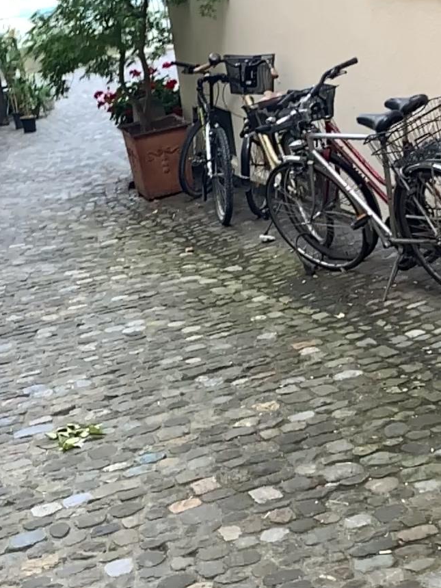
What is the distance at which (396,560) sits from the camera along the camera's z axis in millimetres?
2932

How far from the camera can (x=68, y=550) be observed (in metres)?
3.30

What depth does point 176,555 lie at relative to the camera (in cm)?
316

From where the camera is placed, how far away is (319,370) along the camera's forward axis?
14.6ft
